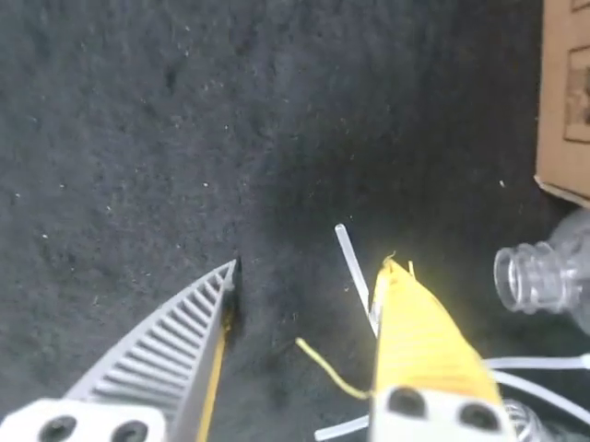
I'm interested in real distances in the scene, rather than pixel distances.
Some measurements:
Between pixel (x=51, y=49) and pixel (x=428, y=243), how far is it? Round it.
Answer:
14 centimeters
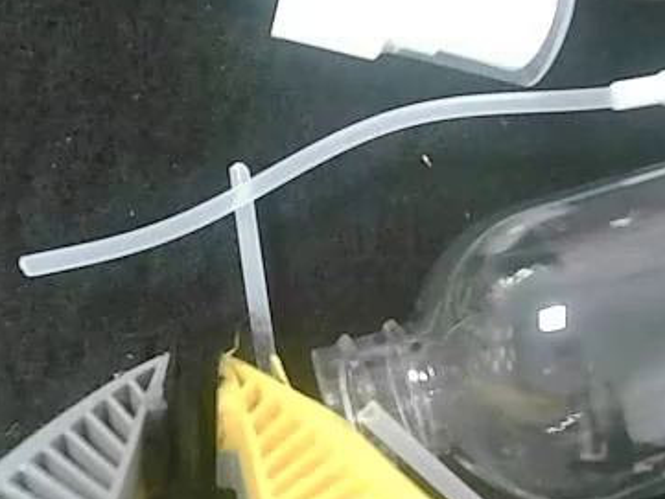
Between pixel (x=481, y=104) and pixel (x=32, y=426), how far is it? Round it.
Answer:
9 centimeters
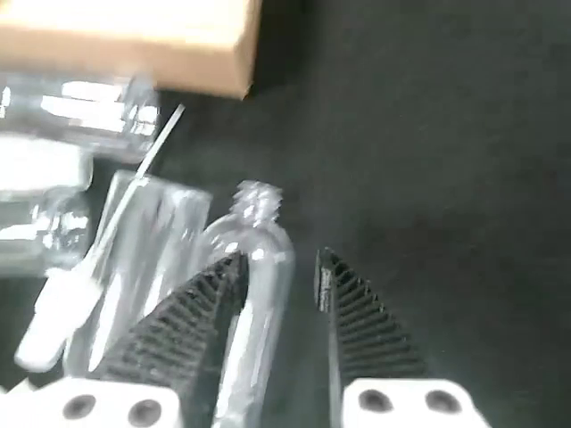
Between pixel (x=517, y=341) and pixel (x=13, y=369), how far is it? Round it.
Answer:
24 centimeters
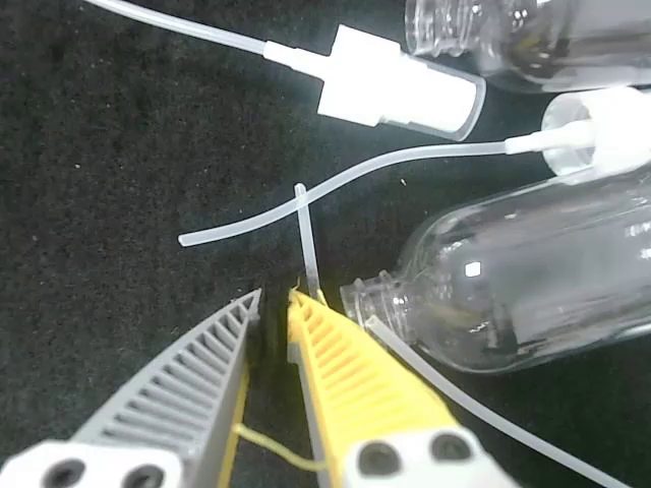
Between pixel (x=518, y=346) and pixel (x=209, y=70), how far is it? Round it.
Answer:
11 centimeters
